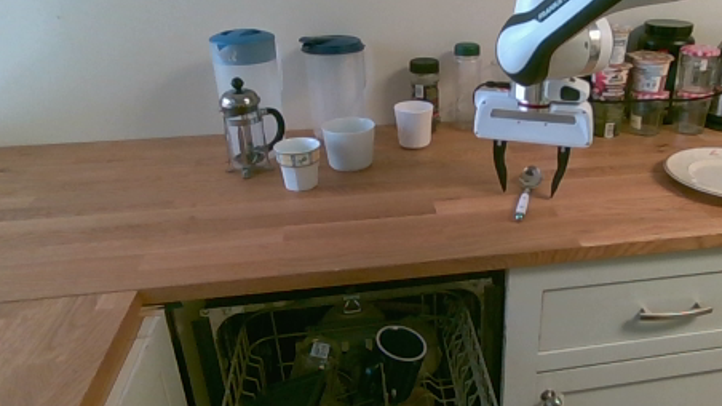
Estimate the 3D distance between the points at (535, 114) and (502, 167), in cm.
11.4
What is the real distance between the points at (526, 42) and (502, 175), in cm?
30.9
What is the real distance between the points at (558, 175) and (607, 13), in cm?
35.9
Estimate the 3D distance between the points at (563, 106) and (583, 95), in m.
0.038
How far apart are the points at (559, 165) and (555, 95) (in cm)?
12.9
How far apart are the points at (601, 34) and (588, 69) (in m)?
0.052
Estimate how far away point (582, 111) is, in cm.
102.3
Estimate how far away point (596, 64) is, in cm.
93.2
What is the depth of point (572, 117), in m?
1.042
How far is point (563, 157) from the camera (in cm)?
107.7
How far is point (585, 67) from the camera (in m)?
0.925
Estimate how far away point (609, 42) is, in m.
0.924
